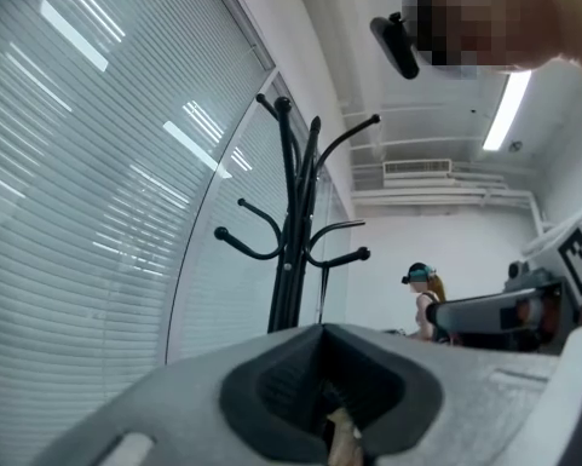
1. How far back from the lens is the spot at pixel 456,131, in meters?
1.80
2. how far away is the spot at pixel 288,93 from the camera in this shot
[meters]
1.09
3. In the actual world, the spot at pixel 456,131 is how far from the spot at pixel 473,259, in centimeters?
201
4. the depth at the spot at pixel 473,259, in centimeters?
205
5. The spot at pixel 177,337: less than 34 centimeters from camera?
No.
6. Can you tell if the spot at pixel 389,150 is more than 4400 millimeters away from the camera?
No.
